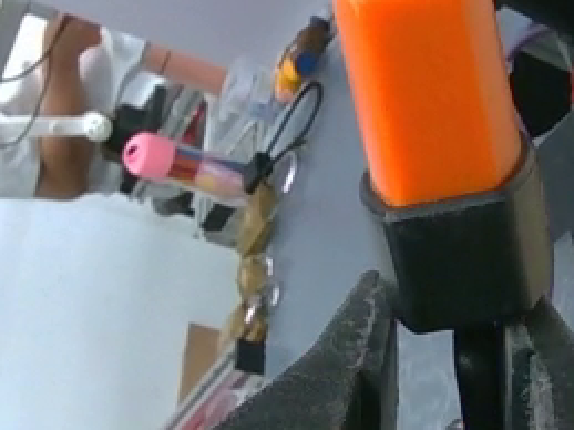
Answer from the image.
the dark key located at 482,402/the spot at 9,231 closer to camera	The dark key located at 482,402.
farther item, the spot at 291,189 vs the spot at 49,291	The spot at 49,291.
which farther the spot at 136,426 or the spot at 451,173	The spot at 136,426.
depth at the spot at 94,229	316 cm.
range the dark key located at 482,402 to the spot at 136,426	284 cm.
distance from camera to the spot at 231,267	326 cm.
